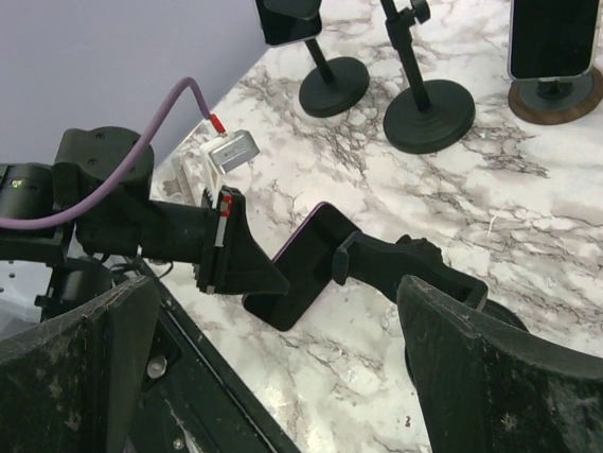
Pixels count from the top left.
Give me the range from the camera to point (233, 145). Measure in cm.
about 36.8 cm
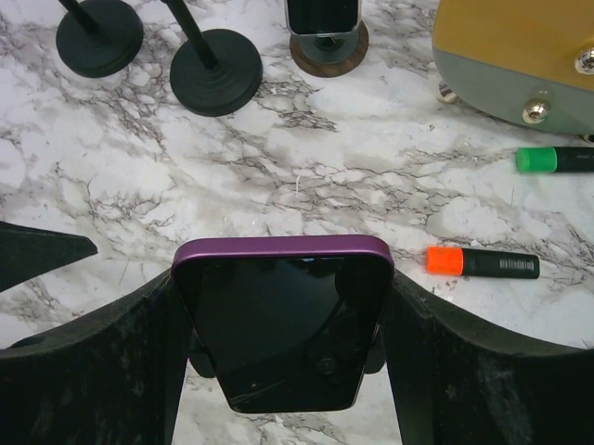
Give me the range from the camera to point (119, 17). Measure in cm.
about 46.0 cm
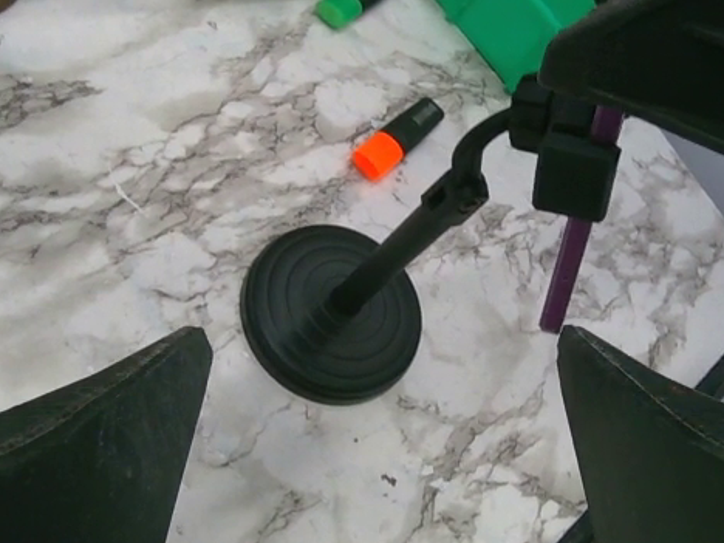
Give me the range from the camera to point (614, 212). Measure in cm.
about 55.1 cm
